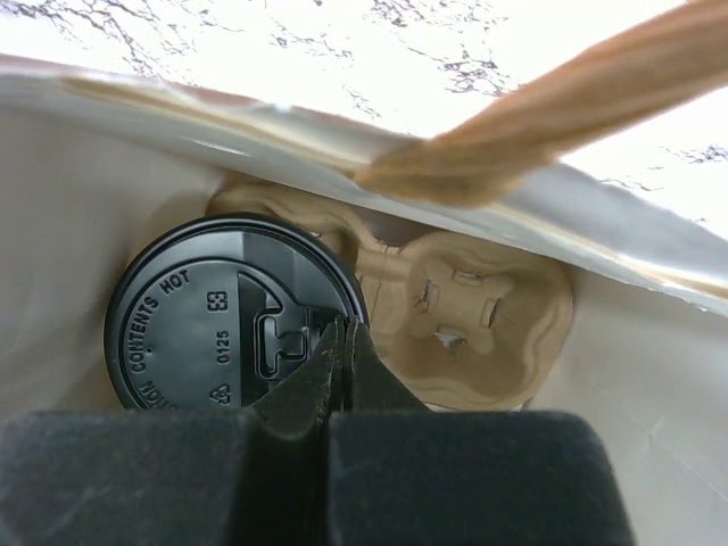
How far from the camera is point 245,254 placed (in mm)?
145

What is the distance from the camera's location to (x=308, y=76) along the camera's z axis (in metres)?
0.28

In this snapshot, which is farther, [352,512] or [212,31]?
[212,31]

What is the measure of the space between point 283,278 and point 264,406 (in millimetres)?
68

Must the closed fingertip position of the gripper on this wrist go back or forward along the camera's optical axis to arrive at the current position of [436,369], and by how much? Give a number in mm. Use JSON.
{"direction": "forward", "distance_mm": 137}

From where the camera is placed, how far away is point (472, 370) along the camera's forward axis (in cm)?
28.7

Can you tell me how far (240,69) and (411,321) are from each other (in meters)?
0.20

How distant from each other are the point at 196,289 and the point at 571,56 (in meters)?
0.28

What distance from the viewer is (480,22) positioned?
285mm

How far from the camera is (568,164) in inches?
11.88

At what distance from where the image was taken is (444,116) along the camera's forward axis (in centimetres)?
29.4

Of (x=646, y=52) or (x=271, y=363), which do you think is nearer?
(x=271, y=363)

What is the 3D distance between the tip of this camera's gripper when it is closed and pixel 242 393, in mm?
42

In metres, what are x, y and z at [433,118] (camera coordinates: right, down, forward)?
(0.044, -0.103, 0.294)

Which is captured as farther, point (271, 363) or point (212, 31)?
point (212, 31)

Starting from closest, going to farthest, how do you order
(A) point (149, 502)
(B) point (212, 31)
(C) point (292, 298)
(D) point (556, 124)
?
(A) point (149, 502) < (C) point (292, 298) < (B) point (212, 31) < (D) point (556, 124)

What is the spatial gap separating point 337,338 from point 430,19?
244 millimetres

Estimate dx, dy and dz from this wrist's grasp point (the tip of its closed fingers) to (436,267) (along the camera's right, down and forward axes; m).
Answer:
(0.052, -0.025, 0.151)

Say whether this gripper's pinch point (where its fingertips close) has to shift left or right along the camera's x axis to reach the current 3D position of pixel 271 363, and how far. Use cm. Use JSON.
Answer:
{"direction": "left", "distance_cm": 2.6}

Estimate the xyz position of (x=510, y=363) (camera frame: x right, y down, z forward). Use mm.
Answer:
(88, 54, 274)

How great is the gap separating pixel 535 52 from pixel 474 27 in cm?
4.3

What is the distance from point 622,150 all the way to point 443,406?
0.21 m

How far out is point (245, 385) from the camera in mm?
152

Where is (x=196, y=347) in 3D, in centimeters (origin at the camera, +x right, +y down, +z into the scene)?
(-5.7, 2.4, 15.0)

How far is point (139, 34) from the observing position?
275 mm

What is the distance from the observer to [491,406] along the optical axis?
0.27 metres

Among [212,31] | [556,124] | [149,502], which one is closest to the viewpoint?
[149,502]
